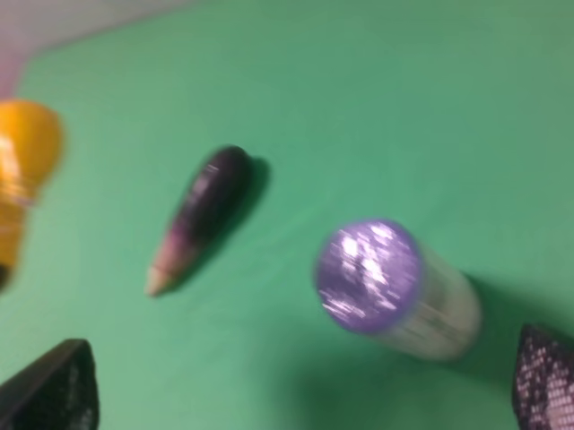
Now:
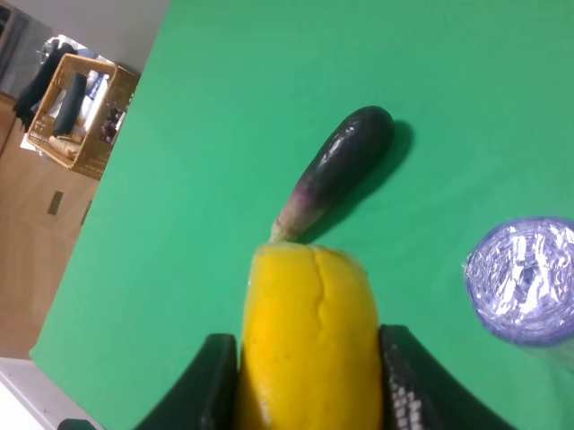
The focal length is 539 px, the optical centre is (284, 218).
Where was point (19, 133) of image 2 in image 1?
out of view
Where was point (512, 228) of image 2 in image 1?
[344, 233]
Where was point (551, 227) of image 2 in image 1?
[372, 226]
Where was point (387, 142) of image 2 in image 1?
[249, 178]
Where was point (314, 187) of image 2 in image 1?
[185, 226]
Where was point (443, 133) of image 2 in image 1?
[295, 165]
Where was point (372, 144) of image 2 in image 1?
[235, 180]
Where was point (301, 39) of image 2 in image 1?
[161, 91]
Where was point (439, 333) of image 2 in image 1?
[311, 344]
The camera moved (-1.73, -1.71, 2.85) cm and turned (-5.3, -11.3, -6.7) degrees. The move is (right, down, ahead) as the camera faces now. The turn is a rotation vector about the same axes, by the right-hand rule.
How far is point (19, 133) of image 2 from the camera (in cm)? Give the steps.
Same point in image 1: out of view, so can't triangulate
Depth ≈ 453.7 cm
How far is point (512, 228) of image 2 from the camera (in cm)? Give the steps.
Same point in image 1: (344, 233)
Lens distortion: small
With the camera's turn undone = (344, 233) rotated by (5.3, 11.3, 6.7) degrees = (456, 196)
Parallax in x = 456 − 512 = -56 px
Pixels from centre = 456 − 284 = 172 px
Depth = (focal length × move right − pixels from centre × move ahead) / parallax = (539 × (-1.73) − 172 × 2.85) / (-56) = (-932.47 − 490.2) / (-56) = -1422.67 / (-56) = 25.4 cm
